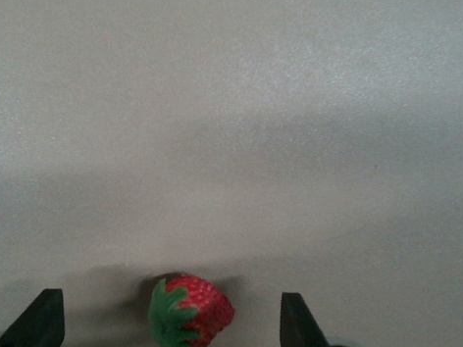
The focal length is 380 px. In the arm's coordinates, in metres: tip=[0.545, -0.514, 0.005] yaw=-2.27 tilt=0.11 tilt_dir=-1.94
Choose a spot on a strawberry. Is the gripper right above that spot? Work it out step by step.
Strawberry: at (189, 313)
Going straight down, the gripper lands at: (172, 314)
Gap right in the picture ≈ 0.007 m
Gap up in the picture ≈ 0.007 m
Picture right, in the arm's axes = (cos(yaw), sin(yaw)) = (cos(-2.27), sin(-2.27)) = (-0.644, -0.765)
Picture up, in the arm's axes = (-sin(yaw), cos(yaw)) = (0.765, -0.644)
Move = gap right × picture right + gap up × picture up = 0.007 × (-0.644, -0.765) + 0.007 × (0.765, -0.644) = (0.001, -0.010) m
Target = tip + move = (0.545, -0.514) + (0.001, -0.010) = (0.546, -0.524) m
Length of the move = √(0.001² + (-0.010)²) = 0.010 m
Lined up (within 0.02 m)? 0.010 < 0.02, so yes
